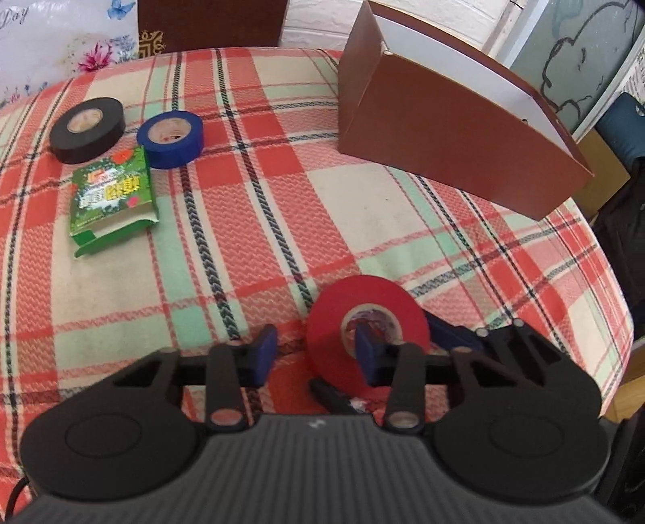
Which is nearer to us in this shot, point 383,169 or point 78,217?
point 78,217
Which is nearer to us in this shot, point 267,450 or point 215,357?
point 267,450
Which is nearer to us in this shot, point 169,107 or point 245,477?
point 245,477
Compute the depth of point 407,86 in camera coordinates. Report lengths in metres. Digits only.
0.181
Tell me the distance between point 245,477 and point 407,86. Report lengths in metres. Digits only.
0.228
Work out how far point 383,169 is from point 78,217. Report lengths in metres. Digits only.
0.243
